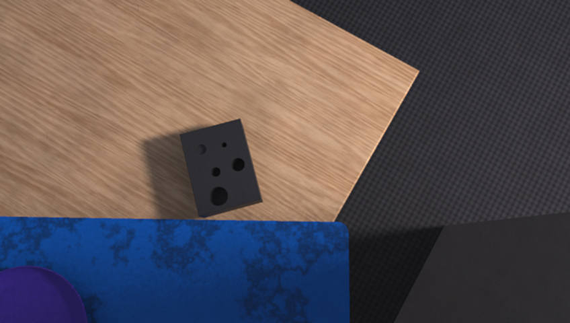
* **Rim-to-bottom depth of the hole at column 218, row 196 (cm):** 2.5
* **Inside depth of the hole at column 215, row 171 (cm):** 2.1
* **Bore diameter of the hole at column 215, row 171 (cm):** 1.1
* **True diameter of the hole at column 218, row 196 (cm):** 2.2
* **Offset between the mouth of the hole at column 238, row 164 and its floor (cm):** 3.1
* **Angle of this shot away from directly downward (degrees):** 11
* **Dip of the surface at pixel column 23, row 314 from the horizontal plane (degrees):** 0
